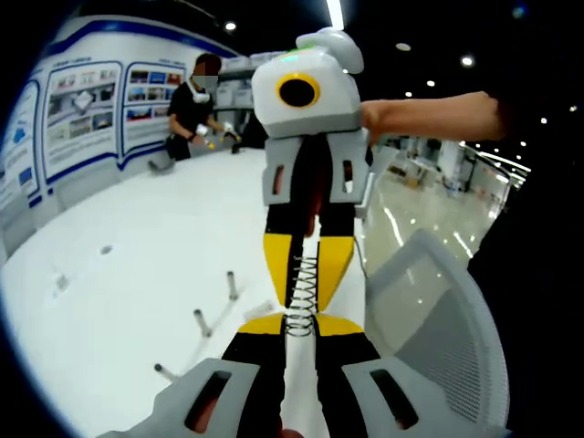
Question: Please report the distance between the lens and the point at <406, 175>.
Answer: approximately 467.0 centimeters

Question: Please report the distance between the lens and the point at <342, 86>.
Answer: approximately 9.7 centimeters

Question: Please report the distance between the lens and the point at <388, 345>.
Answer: approximately 25.0 centimeters

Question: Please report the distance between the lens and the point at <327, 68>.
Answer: approximately 8.7 centimeters

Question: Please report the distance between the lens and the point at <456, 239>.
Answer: approximately 235.0 centimeters

